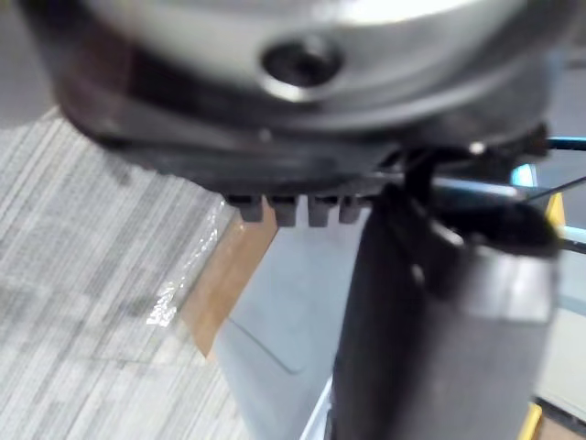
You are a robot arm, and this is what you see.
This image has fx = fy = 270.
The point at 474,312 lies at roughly 4 cm from the camera.
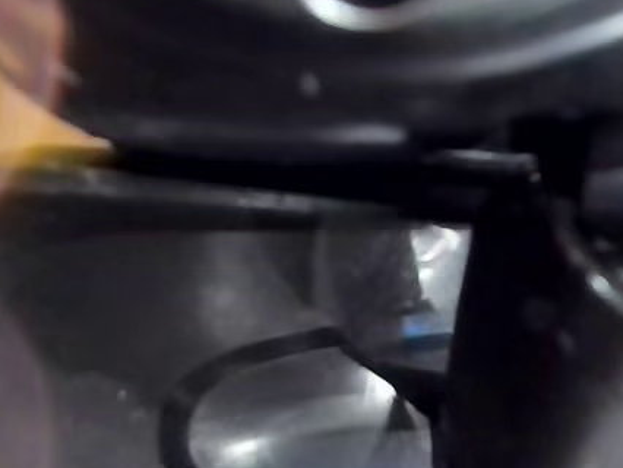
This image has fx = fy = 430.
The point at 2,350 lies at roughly 10 cm from the camera.
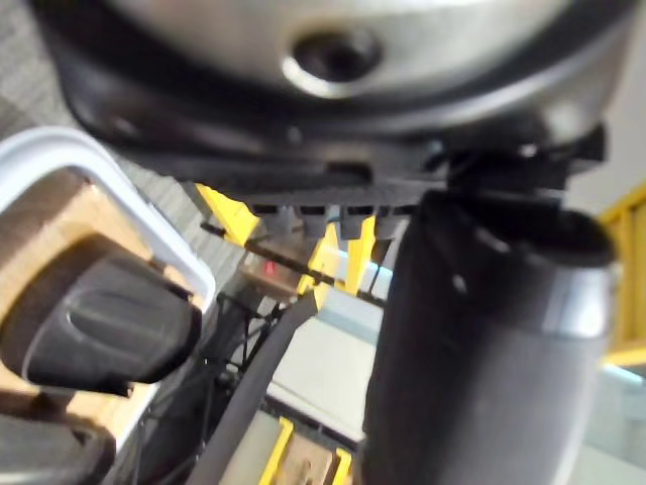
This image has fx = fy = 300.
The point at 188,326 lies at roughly 55 cm from the camera.
